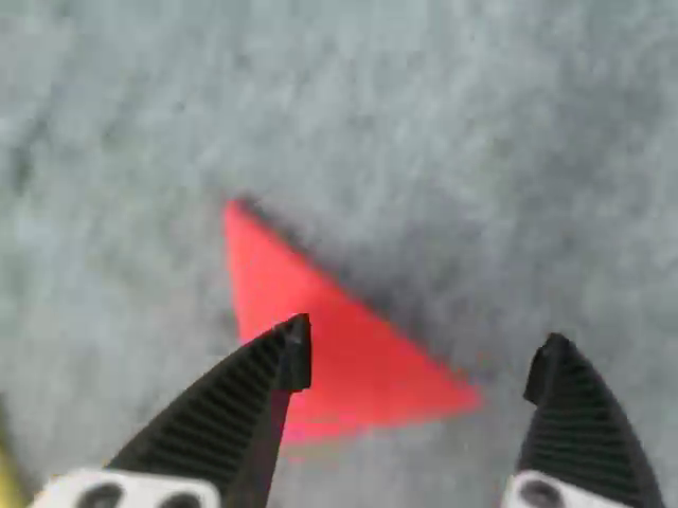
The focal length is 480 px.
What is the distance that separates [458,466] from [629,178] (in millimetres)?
106

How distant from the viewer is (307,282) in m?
0.140

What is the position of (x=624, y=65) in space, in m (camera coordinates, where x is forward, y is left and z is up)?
(0.141, -0.085, 0.053)

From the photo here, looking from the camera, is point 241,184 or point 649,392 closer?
point 241,184

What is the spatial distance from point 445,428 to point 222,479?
3.76 inches

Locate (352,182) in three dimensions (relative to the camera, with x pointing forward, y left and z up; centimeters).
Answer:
(13.8, -0.5, 1.9)

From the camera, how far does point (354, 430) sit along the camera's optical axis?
0.150 m

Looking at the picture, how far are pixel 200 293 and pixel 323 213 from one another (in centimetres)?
4.2

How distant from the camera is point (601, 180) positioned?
14.6 centimetres

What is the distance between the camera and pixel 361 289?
14.3 cm

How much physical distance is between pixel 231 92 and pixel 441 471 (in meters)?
0.133

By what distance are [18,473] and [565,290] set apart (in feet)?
0.566

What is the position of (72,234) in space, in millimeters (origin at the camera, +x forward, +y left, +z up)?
(130, 70, 4)

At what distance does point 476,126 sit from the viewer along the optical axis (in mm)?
139

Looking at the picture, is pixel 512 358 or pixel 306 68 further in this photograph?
pixel 512 358

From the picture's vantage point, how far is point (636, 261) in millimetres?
152

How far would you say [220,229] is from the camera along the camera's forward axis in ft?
0.443

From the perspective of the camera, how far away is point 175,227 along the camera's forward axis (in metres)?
0.133

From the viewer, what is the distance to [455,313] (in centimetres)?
14.8

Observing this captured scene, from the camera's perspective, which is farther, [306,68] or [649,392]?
[649,392]

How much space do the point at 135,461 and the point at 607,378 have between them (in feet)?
0.481
